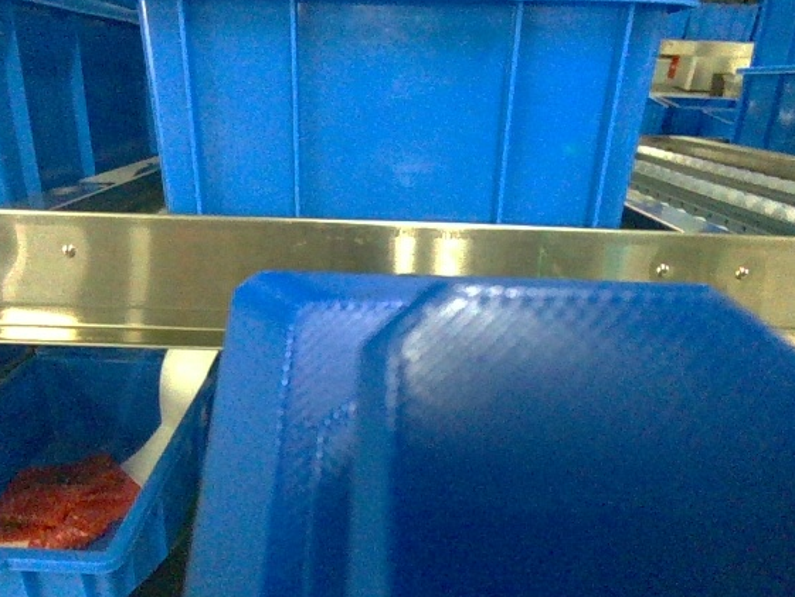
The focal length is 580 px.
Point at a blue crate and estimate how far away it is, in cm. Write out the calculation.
Position in the image: (478, 97)
Opposite edges: (152, 86), (644, 102)
Apparent size = sqrt((644 - 152)**2 + (102 - 86)**2) = 492 px
Physical size ~ 30.4 cm
Depth = focal length * physical size / apparent size = 580 * 30.4 / 492 = 35.8 cm
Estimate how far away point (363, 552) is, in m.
0.05
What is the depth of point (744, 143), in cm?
119.2
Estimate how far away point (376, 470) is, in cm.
5.2
